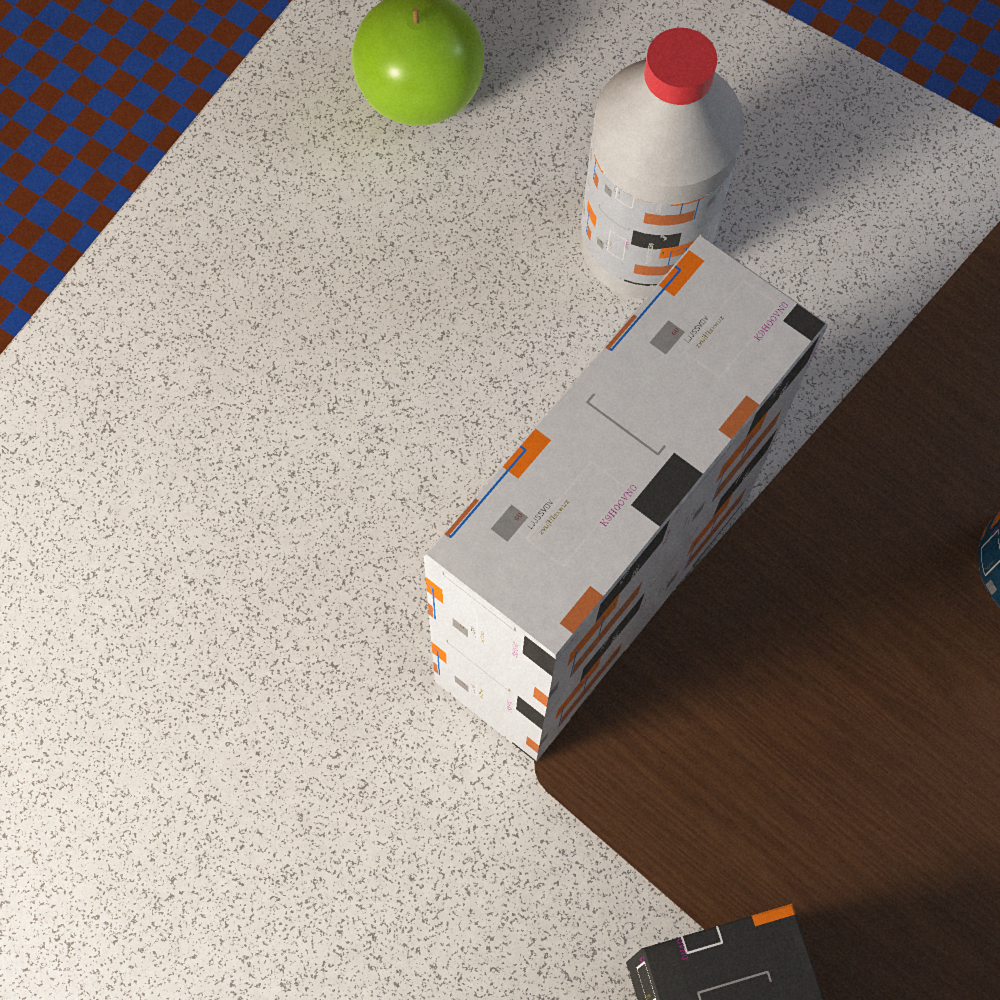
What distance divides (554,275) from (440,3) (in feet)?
0.483

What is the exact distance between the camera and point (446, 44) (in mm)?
838

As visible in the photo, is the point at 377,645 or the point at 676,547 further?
the point at 377,645

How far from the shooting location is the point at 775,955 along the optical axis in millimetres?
675

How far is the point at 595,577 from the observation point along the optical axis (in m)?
0.601

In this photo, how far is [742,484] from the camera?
2.478ft

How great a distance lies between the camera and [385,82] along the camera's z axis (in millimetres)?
843

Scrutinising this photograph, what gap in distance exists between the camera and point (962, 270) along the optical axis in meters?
0.865

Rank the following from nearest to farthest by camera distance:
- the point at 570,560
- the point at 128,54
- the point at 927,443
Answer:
the point at 570,560 → the point at 927,443 → the point at 128,54

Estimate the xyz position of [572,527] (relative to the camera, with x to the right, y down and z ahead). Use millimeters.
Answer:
(26, 10, 608)

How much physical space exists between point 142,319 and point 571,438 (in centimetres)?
31.7

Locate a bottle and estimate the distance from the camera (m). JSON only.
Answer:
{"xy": [658, 162], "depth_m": 0.745}

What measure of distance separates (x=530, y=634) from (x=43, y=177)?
4.241 feet

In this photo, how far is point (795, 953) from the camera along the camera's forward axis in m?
0.676

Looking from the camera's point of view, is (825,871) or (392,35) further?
(392,35)

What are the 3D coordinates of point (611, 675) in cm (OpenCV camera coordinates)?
(5.2, 8.2, 79.1)

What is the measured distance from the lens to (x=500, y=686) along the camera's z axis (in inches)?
27.34

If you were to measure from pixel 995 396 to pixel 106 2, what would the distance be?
49.91 inches
